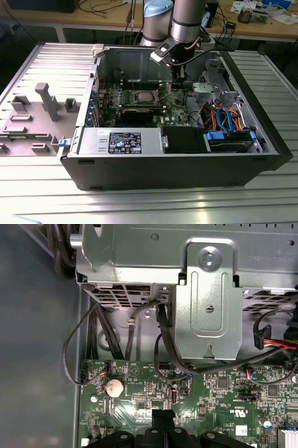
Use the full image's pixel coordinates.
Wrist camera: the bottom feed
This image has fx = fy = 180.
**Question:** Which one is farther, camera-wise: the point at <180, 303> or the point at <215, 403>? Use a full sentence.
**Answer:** In terms of distance to the camera, between the point at <180, 303> and the point at <215, 403> the larger belongs to the point at <215, 403>.

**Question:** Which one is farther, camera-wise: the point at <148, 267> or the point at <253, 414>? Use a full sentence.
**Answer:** In terms of distance to the camera, between the point at <148, 267> and the point at <253, 414> the larger belongs to the point at <253, 414>.

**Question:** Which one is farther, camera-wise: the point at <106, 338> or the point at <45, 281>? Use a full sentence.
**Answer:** In terms of distance to the camera, between the point at <106, 338> and the point at <45, 281> the larger belongs to the point at <106, 338>.

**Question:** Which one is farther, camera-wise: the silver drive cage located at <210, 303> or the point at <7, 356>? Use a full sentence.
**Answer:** In terms of distance to the camera, between the silver drive cage located at <210, 303> and the point at <7, 356> the larger belongs to the silver drive cage located at <210, 303>.

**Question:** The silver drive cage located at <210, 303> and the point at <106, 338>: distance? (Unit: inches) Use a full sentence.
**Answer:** The direct distance between the silver drive cage located at <210, 303> and the point at <106, 338> works out to 5.3 inches.

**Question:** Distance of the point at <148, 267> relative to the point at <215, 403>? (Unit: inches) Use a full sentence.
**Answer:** The point at <215, 403> and the point at <148, 267> are 6.5 inches apart.

